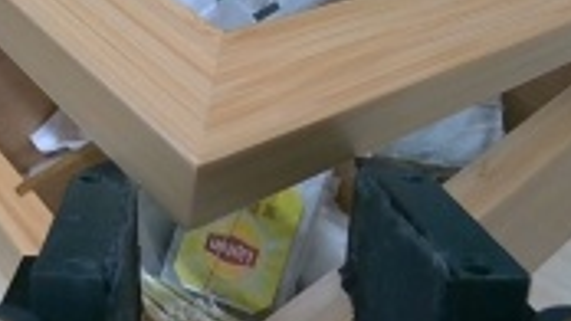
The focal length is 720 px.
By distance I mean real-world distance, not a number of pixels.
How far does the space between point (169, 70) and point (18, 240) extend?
0.091 meters

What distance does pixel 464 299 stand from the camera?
0.072 m

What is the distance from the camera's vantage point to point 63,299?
2.64 inches

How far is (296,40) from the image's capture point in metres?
0.108

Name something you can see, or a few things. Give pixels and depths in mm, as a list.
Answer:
- yellow tea bag (234, 250): 176 mm

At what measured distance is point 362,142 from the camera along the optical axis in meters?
0.104

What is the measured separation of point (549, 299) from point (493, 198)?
0.085 m

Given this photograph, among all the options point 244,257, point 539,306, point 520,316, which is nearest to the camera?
point 520,316

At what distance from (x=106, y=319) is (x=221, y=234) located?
4.32 inches

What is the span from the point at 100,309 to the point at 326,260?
0.118m

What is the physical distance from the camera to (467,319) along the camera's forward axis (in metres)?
0.073

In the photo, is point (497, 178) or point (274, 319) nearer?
point (274, 319)

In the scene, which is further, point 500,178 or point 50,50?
point 500,178

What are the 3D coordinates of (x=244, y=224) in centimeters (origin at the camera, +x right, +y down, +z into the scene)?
(-1.1, 1.6, 17.6)

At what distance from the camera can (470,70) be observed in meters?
0.117

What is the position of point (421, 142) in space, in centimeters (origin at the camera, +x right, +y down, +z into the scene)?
(3.8, -0.5, 21.1)

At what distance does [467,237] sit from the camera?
80 mm

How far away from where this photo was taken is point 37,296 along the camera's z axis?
0.219 feet
